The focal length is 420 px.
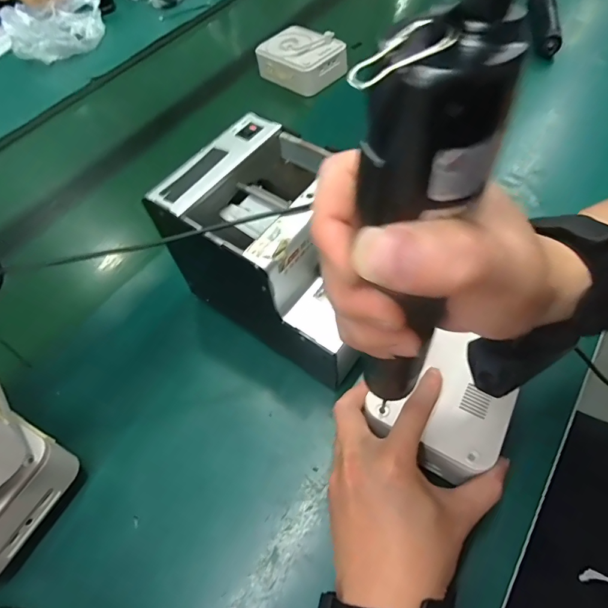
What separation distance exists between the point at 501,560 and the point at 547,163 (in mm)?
441

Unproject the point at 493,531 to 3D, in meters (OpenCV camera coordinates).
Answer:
(0.132, 0.157, 0.289)

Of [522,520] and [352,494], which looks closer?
[352,494]

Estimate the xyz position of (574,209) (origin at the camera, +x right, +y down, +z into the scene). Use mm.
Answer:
(310, -108, 461)

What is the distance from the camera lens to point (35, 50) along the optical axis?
768 mm

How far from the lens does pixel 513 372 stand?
22.6cm

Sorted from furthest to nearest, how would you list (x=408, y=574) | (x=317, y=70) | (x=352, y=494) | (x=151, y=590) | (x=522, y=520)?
1. (x=317, y=70)
2. (x=151, y=590)
3. (x=522, y=520)
4. (x=352, y=494)
5. (x=408, y=574)

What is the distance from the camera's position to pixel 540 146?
50.9 cm

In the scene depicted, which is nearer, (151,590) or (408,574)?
(408,574)

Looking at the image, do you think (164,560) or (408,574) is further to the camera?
(164,560)

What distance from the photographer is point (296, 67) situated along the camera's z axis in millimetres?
625

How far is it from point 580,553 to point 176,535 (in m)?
0.38

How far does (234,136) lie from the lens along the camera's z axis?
34.5 centimetres

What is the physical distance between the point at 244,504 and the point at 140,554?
0.09 meters

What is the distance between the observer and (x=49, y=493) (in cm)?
32.9

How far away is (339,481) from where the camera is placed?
0.893 ft

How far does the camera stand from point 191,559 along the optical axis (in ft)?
1.07

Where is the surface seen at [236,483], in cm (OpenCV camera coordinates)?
(-5.4, 14.5, 34.7)

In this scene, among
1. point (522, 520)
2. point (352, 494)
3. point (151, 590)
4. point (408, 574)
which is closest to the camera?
point (408, 574)

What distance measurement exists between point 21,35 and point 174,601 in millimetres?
910

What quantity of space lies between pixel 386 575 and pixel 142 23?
1030 millimetres

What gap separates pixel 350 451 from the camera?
276 mm

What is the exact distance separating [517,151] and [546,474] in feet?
1.26
